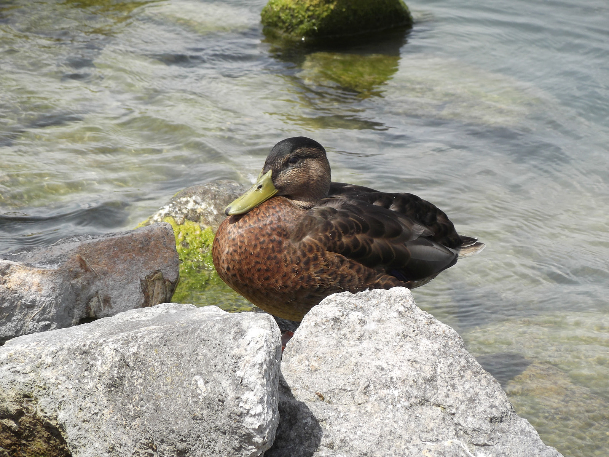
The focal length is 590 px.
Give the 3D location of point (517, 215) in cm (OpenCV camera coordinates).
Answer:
(228, -14, 626)

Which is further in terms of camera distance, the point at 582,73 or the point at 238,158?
the point at 582,73

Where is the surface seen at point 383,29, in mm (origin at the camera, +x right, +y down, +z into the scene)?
(1589, -4002, 11773)

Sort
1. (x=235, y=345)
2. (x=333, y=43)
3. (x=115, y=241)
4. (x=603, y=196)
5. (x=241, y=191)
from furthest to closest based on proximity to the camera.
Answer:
(x=333, y=43), (x=603, y=196), (x=241, y=191), (x=115, y=241), (x=235, y=345)

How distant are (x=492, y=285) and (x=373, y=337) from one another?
2.82 meters

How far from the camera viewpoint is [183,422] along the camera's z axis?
6.88 feet

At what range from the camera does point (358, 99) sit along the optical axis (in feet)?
29.5

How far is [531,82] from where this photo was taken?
9.23m

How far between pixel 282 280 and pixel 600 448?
6.67ft

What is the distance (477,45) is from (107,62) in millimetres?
6491

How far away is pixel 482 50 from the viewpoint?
10.5m

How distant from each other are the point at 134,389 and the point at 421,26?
11.1 metres

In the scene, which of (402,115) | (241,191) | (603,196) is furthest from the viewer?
(402,115)

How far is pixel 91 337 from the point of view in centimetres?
239

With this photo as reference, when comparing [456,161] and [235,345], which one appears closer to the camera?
[235,345]

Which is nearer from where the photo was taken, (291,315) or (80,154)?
(291,315)

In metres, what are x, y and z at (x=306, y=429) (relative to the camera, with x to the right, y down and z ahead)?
(0.01, 0.81, 2.37)

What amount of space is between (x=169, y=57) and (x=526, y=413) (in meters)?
8.48

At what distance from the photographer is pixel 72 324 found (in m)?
3.39

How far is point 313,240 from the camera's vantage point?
368 cm

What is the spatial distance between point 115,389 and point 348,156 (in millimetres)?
5436

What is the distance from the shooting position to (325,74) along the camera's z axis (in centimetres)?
982

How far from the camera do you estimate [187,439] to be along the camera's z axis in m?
2.09
